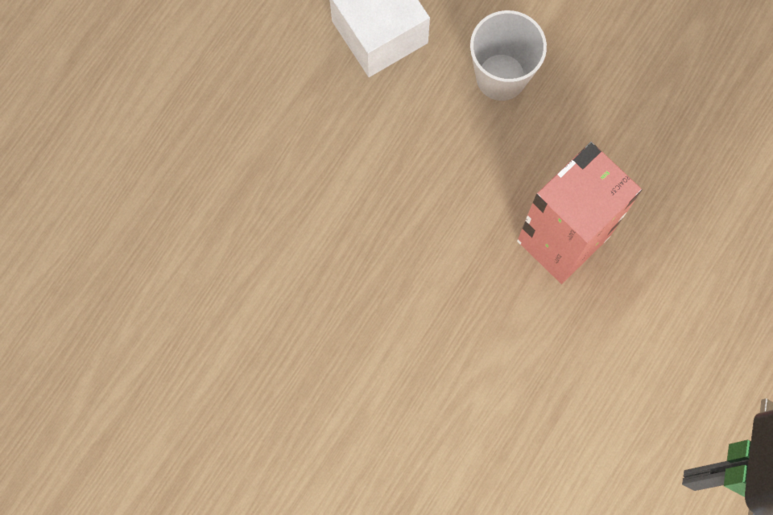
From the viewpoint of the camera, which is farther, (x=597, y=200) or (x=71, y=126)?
(x=71, y=126)

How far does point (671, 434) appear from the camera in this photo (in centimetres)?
128.0

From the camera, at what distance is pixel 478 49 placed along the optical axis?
52.19 inches

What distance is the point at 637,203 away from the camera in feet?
4.380

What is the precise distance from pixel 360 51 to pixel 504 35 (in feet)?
0.497

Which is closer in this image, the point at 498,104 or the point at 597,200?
the point at 597,200

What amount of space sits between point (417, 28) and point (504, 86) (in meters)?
0.110

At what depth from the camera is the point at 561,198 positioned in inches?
45.29

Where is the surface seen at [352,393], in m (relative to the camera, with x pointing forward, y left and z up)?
(1.291, 0.035, -0.137)

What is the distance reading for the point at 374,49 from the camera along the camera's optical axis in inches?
51.29

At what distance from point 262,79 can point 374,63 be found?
0.408 feet

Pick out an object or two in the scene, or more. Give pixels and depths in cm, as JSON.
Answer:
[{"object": "box", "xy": [577, 212], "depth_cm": 114.7}]

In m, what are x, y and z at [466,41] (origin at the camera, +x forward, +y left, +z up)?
(1.377, -0.086, 0.233)

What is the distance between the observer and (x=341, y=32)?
1371 millimetres

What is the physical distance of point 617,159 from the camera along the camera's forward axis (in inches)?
53.00

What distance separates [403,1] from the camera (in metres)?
1.314

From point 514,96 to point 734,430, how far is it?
16.26 inches
